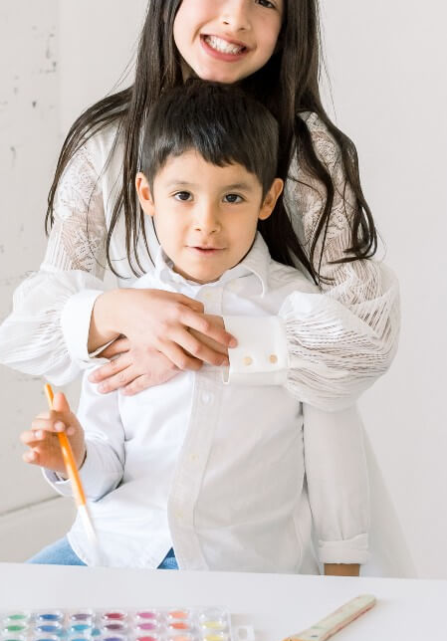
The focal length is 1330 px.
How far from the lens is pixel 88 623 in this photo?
1030 millimetres

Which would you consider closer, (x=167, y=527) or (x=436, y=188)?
(x=167, y=527)

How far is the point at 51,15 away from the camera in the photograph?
9.35 feet

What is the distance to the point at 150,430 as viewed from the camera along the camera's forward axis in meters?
1.49

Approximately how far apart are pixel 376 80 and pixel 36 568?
1.54m

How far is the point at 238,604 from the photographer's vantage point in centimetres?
108

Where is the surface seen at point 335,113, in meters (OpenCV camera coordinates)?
(0.21, -0.39, 2.52)

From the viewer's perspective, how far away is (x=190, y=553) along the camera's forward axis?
1.44m

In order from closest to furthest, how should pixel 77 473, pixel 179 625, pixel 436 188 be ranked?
pixel 179 625, pixel 77 473, pixel 436 188

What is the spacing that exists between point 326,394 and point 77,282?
1.13 feet

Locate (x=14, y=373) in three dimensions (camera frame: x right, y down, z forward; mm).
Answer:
(-451, 114, 2890)

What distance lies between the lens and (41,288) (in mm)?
1595

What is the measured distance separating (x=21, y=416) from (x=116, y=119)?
1.37 meters

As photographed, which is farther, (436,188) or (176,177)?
(436,188)

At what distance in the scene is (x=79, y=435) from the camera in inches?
53.0

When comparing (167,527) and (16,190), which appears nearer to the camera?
(167,527)

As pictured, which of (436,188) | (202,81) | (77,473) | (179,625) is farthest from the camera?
(436,188)

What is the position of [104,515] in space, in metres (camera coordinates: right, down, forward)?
(-0.13, 0.21, 1.49)

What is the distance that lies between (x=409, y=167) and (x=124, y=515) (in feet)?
3.86

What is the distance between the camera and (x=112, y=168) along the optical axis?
1.68 m

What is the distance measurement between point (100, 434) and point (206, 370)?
148 millimetres

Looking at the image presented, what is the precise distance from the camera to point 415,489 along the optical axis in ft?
8.52

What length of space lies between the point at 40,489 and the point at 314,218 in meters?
1.59
